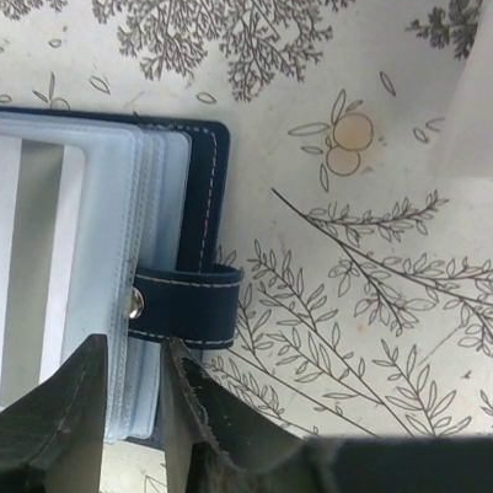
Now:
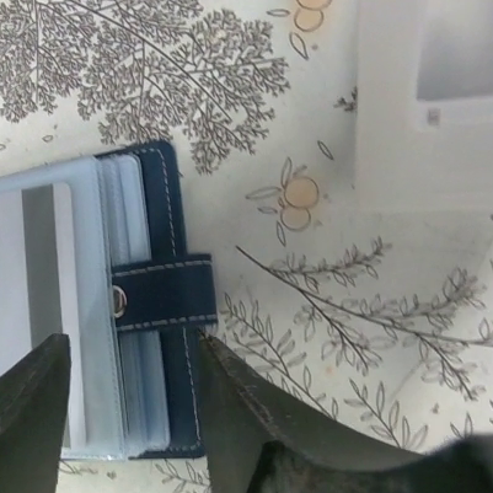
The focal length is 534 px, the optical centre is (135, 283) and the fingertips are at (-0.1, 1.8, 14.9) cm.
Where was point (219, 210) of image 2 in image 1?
[256, 146]
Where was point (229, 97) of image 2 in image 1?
[279, 8]
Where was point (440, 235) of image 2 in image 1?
out of view
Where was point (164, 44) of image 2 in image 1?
out of view
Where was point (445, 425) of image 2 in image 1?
[475, 392]
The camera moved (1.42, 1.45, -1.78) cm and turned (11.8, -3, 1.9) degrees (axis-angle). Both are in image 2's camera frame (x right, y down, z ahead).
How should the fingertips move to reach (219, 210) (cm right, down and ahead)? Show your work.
Match in image 1: (256, 146)
Lens distortion: small
With the camera's turn undone = (256, 146) rotated by (-11.8, 3, -1.9) degrees = (279, 254)
Shift in x = 279 - 219 = 60 px
Pixels from centre = 279 - 135 = 144 px
Depth = (focal length * move right - pixels from centre * move ahead) / shift = (534 * 1.42 - 144 * (-1.78)) / 60 = (758.28 - (-256.32)) / 60 = 1014.6 / 60 = 16.9 cm
Right of the camera = (x - centre x) * depth / focal length = (219 - 135) * 16.9 / 534 = 2.7 cm
Down from the camera = (y - centre y) * depth / focal length = (210 - 283) * 16.9 / 534 = -2.3 cm
From the fingertips = (right, down, depth) - fingertips = (2.7, -2.3, 16.9) - (-0.1, 1.8, 14.9) = (2.8, -4.1, 2.0) cm
If I closed now, would that point be between the fingertips? no
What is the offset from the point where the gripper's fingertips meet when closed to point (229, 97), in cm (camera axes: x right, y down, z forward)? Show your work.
Match in image 1: (279, 8)
Lens distortion: small
With the camera's turn undone = (279, 8) rotated by (-11.8, 3, -1.9) degrees = (290, 128)
Shift in x = 290 - 229 = 61 px
Pixels from centre = 290 - 135 = 155 px
Depth = (focal length * move right - pixels from centre * move ahead) / shift = (534 * 1.42 - 155 * (-1.78)) / 61 = (758.28 - (-275.9)) / 61 = 1034.18 / 61 = 17.0 cm
Right of the camera = (x - centre x) * depth / focal length = (229 - 135) * 17.0 / 534 = 3.0 cm
Down from the camera = (y - centre y) * depth / focal length = (97 - 283) * 17.0 / 534 = -5.9 cm
From the fingertips = (right, down, depth) - fingertips = (3.0, -5.9, 17.0) - (-0.1, 1.8, 14.9) = (3.1, -7.7, 2.1) cm
If I closed now, would that point be between the fingertips? no
